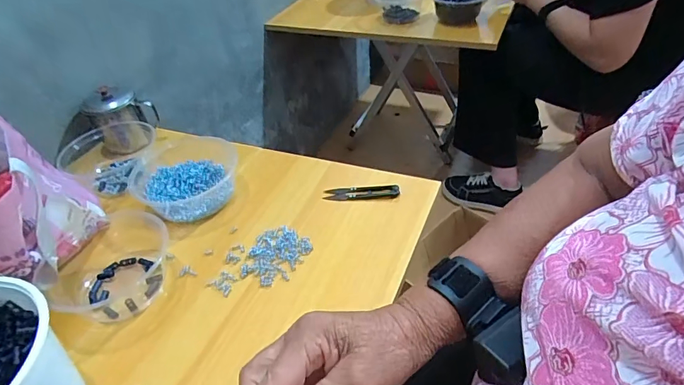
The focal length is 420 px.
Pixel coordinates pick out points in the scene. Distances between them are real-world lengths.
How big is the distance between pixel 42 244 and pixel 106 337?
0.412ft

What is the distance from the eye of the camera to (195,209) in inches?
22.97

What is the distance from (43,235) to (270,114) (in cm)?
81.0

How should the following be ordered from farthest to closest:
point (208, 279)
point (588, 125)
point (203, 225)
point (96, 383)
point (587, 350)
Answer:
1. point (588, 125)
2. point (203, 225)
3. point (208, 279)
4. point (96, 383)
5. point (587, 350)

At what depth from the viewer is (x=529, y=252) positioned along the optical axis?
312 mm

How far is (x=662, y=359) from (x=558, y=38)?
938mm

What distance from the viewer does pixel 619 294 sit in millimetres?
188

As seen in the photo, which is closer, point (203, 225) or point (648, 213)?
point (648, 213)

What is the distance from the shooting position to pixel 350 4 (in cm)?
117.6

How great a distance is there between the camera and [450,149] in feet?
4.58

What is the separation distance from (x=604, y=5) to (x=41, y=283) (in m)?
1.05

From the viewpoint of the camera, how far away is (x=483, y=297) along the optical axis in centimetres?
31.0

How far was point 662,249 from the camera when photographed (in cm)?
18.4

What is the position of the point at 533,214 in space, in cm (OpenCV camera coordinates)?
(15.0, 1.7, 32.7)

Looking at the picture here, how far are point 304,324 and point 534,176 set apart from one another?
1.31 metres

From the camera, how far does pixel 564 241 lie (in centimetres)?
24.4

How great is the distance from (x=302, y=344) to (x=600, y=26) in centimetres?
84.1

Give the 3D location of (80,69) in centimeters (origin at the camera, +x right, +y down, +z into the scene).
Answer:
(-43.1, -20.4, 71.8)

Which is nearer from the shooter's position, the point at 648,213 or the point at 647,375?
the point at 647,375

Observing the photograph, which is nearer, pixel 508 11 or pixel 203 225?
pixel 203 225

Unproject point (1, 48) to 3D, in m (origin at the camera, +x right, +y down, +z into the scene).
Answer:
(-0.482, -0.204, 0.621)

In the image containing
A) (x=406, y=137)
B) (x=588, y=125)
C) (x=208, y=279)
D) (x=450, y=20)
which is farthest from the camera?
(x=406, y=137)

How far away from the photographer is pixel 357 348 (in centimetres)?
27.3
